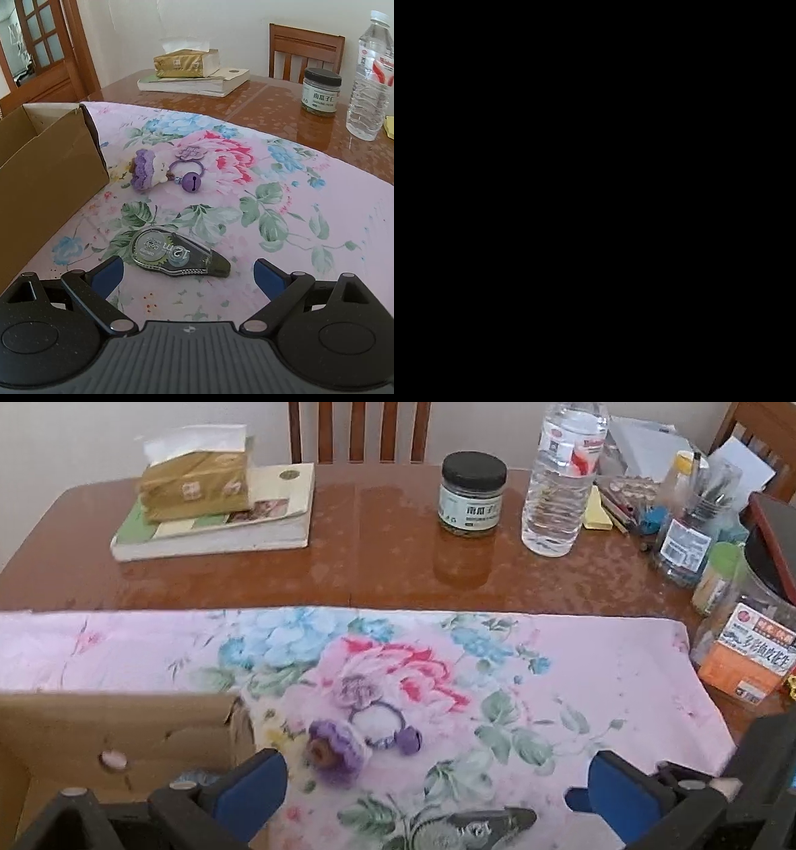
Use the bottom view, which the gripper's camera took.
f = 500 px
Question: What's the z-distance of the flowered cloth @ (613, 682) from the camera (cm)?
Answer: Around 42 cm.

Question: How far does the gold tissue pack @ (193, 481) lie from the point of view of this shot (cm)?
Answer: 48 cm or so.

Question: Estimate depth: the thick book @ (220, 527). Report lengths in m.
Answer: It's about 0.49 m away.

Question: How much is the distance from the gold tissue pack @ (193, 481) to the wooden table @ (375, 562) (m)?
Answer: 0.22 m or so.

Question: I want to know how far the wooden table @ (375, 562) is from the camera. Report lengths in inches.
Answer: 20 in or so.

